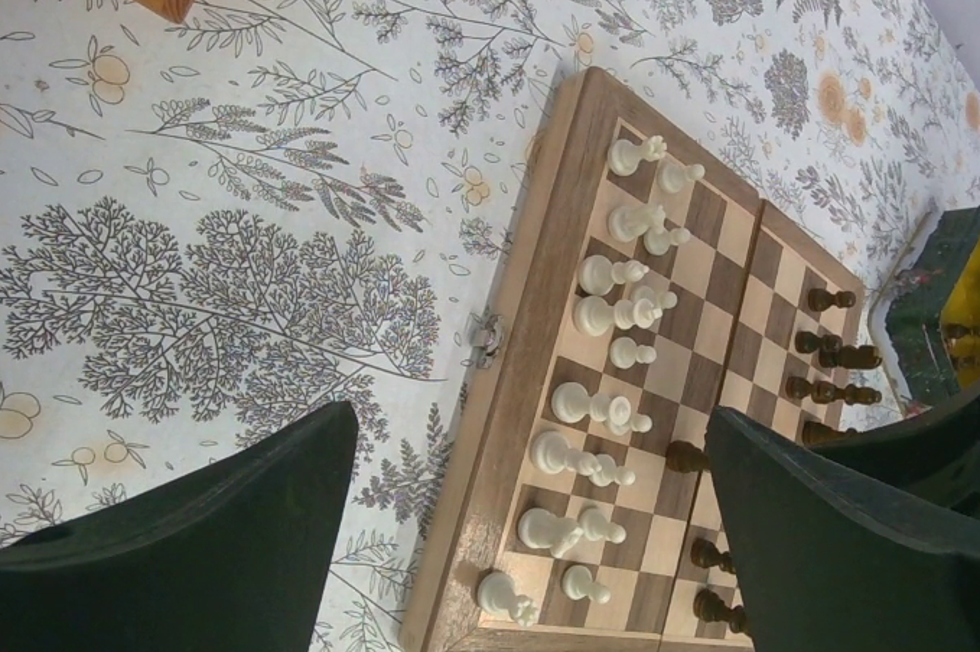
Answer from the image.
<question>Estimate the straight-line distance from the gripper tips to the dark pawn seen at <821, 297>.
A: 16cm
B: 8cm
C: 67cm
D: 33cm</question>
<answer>D: 33cm</answer>
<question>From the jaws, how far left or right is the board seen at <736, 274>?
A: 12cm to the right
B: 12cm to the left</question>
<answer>A: 12cm to the right</answer>
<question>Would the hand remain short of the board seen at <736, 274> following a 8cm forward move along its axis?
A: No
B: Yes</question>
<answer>B: Yes</answer>
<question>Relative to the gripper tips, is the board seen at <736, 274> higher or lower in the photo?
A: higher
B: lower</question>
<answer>A: higher</answer>
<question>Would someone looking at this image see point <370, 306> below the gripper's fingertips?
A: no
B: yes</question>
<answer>A: no</answer>
